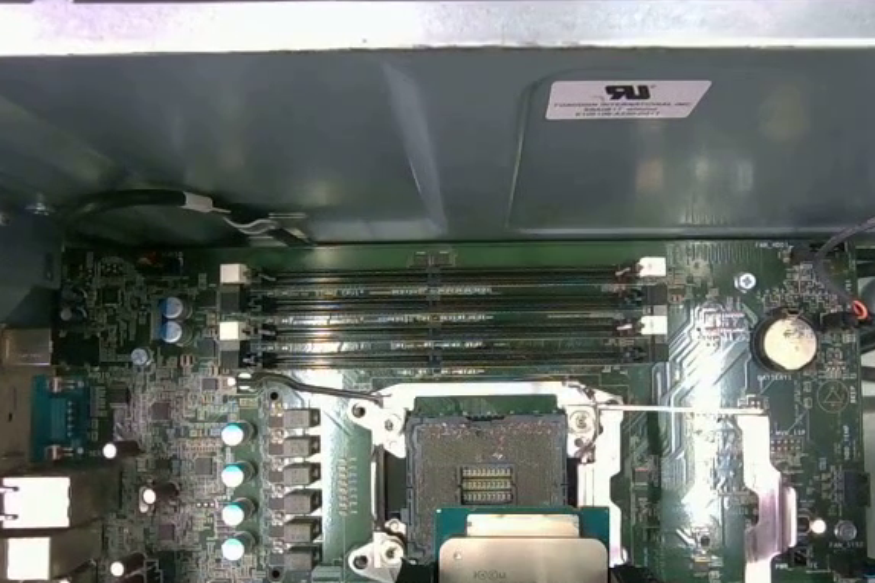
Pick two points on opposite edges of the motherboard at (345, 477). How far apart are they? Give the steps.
True span ≈ 28.4 cm
Edge pixels: (67, 483), (861, 467)
Span in pixels = sqrt((861 - 67)^2 + (483 - 467)^2) = 794 px
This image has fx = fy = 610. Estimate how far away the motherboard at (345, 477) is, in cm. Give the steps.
Depth = focal length * true span / span in pixels = 610 * 28.4 / 794 = 21.8 cm
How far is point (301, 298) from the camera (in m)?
0.227
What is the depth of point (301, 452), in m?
0.220
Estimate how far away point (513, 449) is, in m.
0.223
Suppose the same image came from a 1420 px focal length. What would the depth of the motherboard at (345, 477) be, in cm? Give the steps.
Depth = focal length * true span / span in pixels = 1420 * 28.4 / 794 = 50.8 cm
